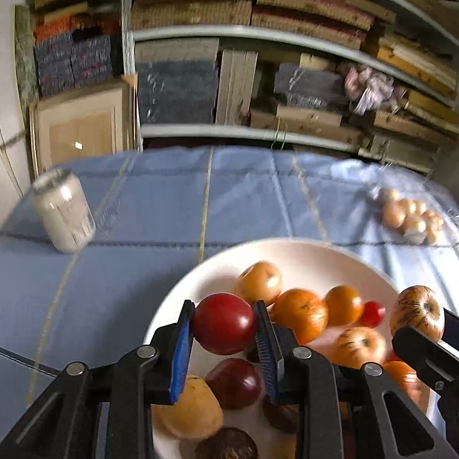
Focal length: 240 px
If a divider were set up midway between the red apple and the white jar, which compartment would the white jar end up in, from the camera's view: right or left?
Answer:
Left
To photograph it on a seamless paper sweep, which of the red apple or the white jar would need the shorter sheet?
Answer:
The red apple
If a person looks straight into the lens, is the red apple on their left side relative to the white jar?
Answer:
Yes
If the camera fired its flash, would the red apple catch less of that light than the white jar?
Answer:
No
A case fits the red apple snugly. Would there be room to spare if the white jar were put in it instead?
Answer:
No
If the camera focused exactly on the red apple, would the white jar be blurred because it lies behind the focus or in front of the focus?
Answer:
Behind the focus
